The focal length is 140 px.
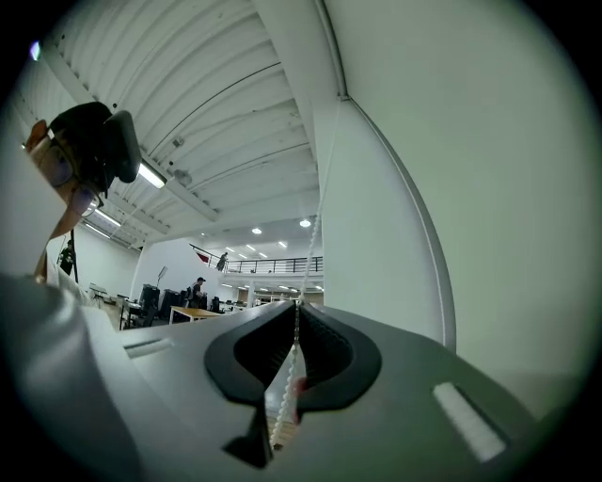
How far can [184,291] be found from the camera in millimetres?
3844

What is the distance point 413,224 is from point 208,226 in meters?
2.605

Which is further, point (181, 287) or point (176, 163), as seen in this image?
point (181, 287)

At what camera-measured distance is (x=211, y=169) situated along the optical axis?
138.9cm

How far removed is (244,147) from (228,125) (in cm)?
25.3

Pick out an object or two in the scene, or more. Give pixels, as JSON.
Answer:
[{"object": "chain", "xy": [310, 245]}]

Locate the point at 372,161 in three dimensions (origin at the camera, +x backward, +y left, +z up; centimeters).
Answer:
(-31.5, -18.1, 18.8)

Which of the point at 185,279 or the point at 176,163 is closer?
the point at 176,163

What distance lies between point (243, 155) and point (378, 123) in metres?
1.320

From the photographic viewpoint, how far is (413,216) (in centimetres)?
22.5

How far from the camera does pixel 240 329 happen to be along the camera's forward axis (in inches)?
2.25

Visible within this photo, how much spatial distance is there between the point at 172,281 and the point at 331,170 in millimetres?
5646

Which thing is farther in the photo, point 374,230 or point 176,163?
point 176,163

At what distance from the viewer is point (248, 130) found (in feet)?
3.361

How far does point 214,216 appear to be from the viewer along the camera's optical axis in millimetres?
2123

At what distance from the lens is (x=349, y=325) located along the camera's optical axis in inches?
2.55

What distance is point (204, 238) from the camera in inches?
174.96

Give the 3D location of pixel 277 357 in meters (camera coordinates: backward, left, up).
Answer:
(-0.073, 0.015, -0.077)
